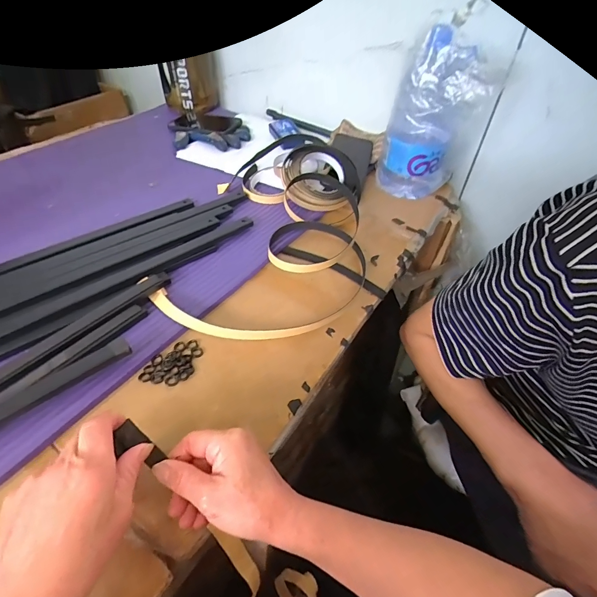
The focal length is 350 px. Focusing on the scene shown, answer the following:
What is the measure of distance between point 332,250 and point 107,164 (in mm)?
545

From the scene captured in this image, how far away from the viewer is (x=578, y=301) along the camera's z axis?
0.974ft

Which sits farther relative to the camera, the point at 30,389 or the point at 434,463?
the point at 434,463

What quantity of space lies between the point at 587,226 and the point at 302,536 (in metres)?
0.34

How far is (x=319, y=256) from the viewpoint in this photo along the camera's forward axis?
1.710 ft

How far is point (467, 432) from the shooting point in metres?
0.43

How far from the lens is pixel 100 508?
0.22 meters

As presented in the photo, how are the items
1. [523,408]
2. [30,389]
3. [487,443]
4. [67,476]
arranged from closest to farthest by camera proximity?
[67,476], [30,389], [487,443], [523,408]

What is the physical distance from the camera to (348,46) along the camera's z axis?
0.69m

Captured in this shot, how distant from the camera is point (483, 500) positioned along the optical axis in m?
0.51

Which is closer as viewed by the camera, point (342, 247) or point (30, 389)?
point (30, 389)

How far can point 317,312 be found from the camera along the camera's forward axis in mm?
443

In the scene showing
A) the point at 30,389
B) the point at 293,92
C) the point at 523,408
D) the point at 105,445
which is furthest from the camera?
the point at 293,92

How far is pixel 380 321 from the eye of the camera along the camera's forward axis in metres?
0.90

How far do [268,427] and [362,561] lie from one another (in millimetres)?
138

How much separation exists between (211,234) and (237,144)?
314 mm

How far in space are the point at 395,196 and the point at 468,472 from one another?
468mm

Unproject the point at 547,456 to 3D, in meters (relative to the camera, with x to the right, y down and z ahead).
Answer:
(0.251, 0.160, 0.359)

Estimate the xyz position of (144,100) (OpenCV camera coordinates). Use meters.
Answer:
(-0.524, -0.676, 1.210)

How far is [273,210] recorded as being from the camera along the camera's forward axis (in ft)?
1.95

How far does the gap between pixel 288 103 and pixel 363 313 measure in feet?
2.02

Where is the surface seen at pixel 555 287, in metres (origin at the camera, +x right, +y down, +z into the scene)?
(0.224, -0.010, 0.308)

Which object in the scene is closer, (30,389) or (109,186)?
(30,389)
